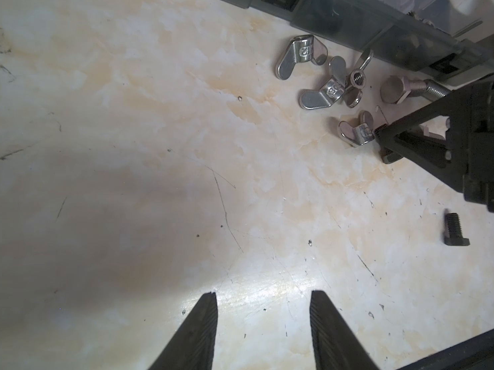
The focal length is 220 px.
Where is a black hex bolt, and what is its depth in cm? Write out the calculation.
Position in the image: (454, 240)
Endpoints: (457, 213), (457, 245)
Size in the image = 245 - 213 = 32 px
Actual size ≈ 3.2 cm
Depth = focal length · actual size / size in the image = 220 · 3.2 / 32 = 22.0 cm
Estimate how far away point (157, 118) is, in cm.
15.4
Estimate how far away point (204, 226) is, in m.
0.16
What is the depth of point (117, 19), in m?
0.15
